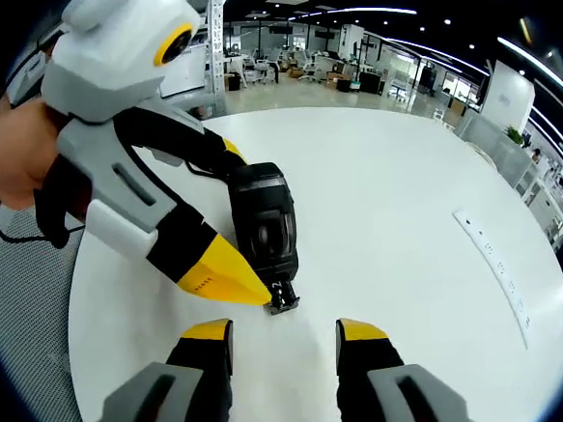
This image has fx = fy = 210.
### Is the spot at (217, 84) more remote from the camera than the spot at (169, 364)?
Yes

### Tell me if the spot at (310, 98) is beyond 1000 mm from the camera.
Yes

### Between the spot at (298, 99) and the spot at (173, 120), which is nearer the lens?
The spot at (173, 120)

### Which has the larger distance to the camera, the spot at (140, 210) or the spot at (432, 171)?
The spot at (432, 171)

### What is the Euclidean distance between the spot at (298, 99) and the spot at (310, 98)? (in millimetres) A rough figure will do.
Around 284 mm

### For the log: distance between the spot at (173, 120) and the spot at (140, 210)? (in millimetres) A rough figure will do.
Around 90 mm

